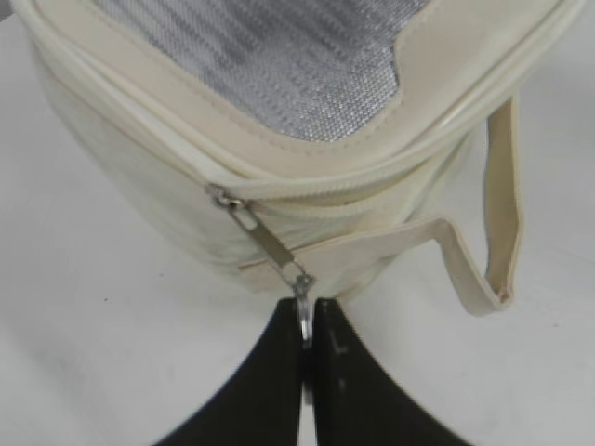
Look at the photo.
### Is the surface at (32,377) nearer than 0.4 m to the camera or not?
Yes

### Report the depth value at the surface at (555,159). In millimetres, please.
238 mm

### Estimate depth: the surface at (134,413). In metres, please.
0.187 m

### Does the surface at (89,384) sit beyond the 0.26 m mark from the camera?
No

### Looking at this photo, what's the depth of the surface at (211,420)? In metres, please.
0.068 m

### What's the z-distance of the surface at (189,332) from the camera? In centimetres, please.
20.3 cm

